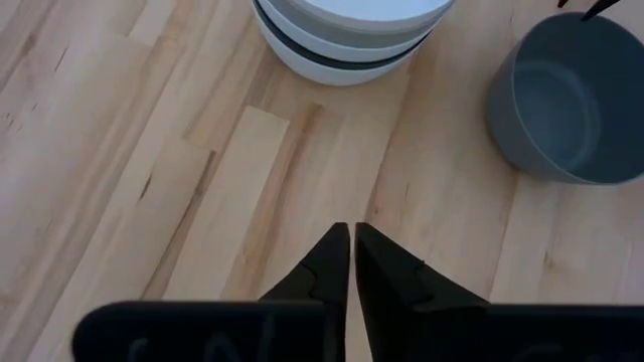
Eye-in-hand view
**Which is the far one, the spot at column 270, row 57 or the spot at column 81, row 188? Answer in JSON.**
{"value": "spot at column 270, row 57"}

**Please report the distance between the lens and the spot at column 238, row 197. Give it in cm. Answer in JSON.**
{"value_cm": 27.9}

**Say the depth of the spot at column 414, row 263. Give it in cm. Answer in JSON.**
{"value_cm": 7.4}

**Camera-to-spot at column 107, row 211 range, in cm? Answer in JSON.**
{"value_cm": 26.1}

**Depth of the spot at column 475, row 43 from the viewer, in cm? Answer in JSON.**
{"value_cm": 34.2}

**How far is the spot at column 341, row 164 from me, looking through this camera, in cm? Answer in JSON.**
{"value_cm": 29.8}

